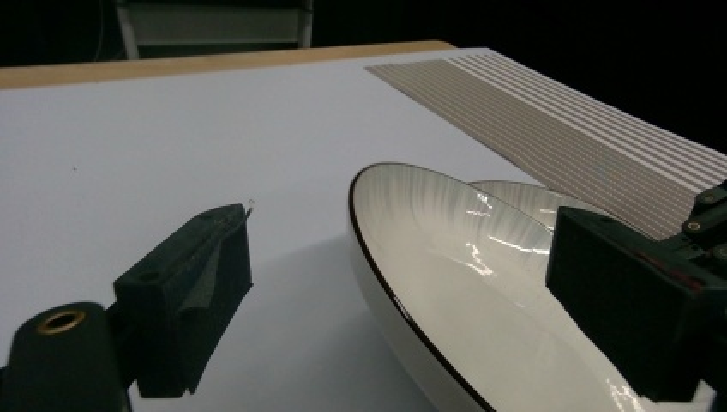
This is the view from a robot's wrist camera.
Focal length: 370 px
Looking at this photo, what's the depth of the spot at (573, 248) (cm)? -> Approx. 8.6 centimetres.
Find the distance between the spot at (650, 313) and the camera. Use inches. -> Approx. 2.6 inches.
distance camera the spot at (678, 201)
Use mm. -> Approx. 350 millimetres.
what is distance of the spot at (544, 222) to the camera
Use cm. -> Approx. 25.5 centimetres.
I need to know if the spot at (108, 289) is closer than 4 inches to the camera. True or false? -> False.
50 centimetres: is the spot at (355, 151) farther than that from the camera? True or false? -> False.
